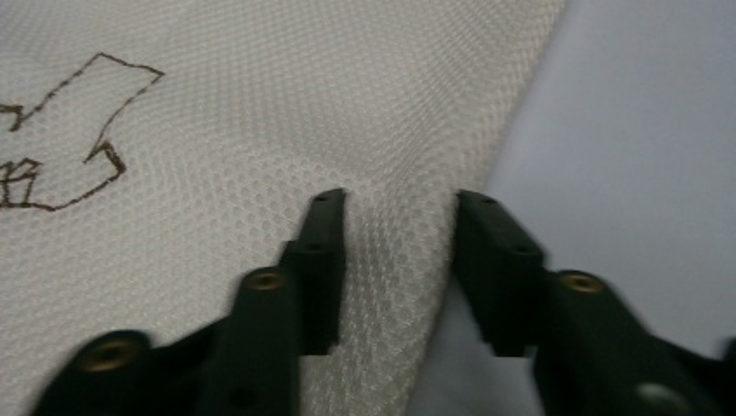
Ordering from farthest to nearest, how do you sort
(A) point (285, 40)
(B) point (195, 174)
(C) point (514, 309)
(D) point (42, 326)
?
(A) point (285, 40), (B) point (195, 174), (D) point (42, 326), (C) point (514, 309)

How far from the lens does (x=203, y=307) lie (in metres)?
0.11

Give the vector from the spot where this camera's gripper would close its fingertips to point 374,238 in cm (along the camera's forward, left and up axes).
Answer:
(-0.5, 0.7, 0.0)

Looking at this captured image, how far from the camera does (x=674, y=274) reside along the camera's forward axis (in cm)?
11.5

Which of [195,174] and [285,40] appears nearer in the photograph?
[195,174]

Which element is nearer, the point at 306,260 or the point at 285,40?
the point at 306,260

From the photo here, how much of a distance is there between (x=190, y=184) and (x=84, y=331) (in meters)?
0.06

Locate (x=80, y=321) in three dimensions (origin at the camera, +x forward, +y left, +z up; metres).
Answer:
(0.109, 0.083, -0.033)

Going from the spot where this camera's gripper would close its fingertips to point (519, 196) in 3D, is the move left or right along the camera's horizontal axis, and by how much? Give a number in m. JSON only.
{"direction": "right", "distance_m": 0.043}

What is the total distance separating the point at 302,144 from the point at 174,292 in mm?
65

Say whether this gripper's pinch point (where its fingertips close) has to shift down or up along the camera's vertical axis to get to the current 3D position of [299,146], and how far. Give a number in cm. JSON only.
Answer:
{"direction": "up", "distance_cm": 3.1}

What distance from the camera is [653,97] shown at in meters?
0.14

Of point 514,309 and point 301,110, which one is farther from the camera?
point 301,110

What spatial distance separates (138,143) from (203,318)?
0.08m

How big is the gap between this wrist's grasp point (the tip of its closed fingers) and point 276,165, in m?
0.05

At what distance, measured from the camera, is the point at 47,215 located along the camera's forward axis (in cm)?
13.1

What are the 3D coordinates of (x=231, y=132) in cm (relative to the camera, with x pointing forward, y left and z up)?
(14.4, 5.2, 2.9)

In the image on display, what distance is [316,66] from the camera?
165 mm

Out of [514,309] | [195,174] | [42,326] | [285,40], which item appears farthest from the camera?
[285,40]

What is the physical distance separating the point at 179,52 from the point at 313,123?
8.2cm

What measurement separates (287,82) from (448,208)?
99mm

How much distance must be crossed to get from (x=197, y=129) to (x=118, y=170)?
0.106 ft

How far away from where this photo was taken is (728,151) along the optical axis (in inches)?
5.11

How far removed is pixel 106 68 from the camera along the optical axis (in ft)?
0.57

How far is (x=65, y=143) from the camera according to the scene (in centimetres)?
15.2

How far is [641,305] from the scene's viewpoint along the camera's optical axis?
0.11 meters

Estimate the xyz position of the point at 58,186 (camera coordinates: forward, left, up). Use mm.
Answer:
(139, 115, 8)
